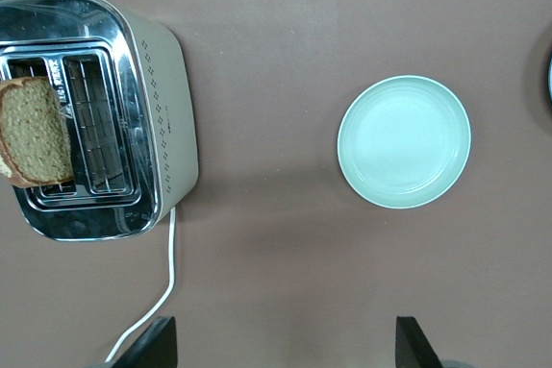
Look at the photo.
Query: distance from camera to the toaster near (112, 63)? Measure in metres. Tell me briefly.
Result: Maybe 0.358m.
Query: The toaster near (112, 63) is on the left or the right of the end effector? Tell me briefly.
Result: Left!
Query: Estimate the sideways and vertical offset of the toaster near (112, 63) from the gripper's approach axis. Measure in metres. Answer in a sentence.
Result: The in-plane displacement from the gripper axis to the toaster near (112, 63) amounts to 0.183m to the left and 0.161m up.
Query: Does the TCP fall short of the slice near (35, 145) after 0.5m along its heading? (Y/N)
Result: N.
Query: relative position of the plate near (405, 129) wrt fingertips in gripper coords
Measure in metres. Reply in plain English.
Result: To get to the plate near (405, 129): 0.152m to the right, 0.109m up and 0.408m forward.
